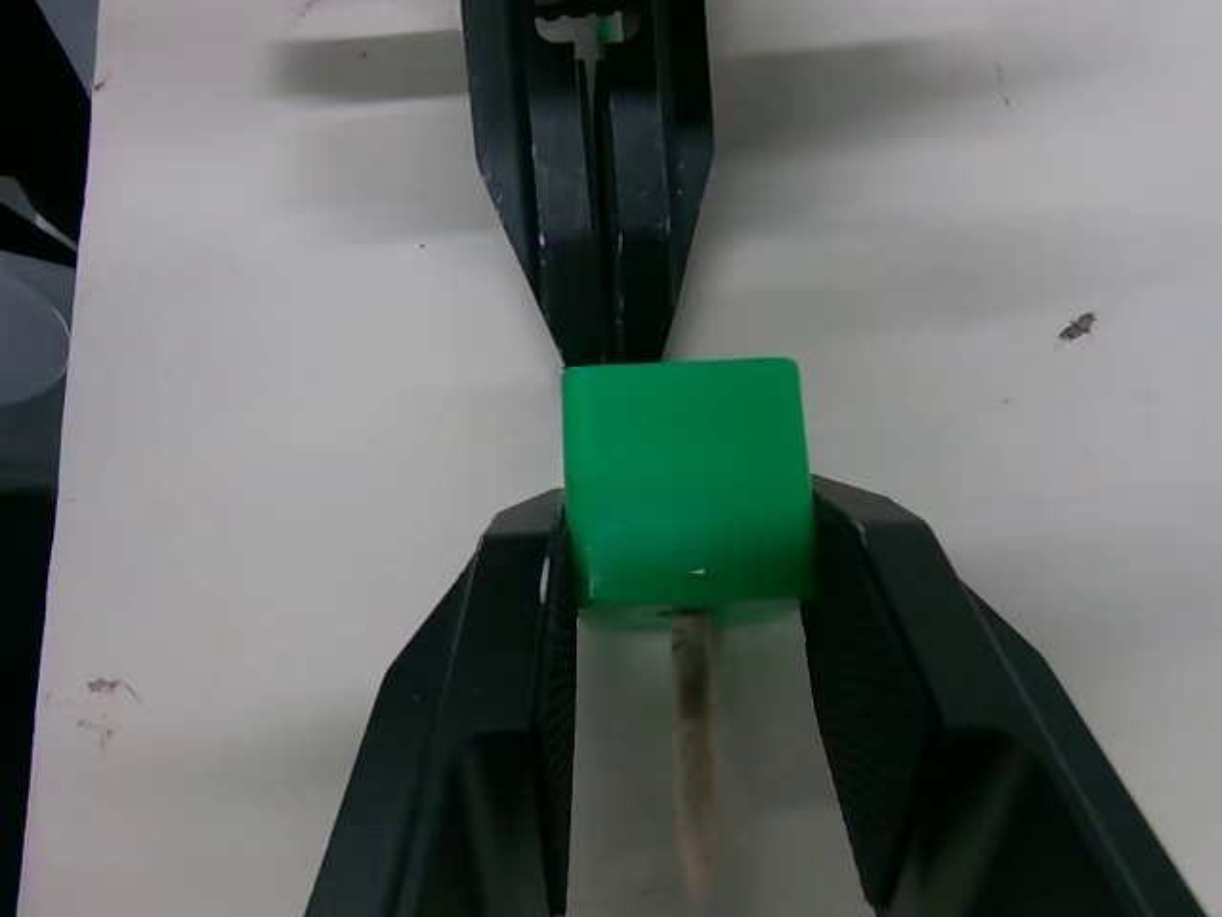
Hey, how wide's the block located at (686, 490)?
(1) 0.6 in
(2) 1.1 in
2

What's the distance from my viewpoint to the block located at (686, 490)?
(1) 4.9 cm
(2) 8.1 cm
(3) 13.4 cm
2

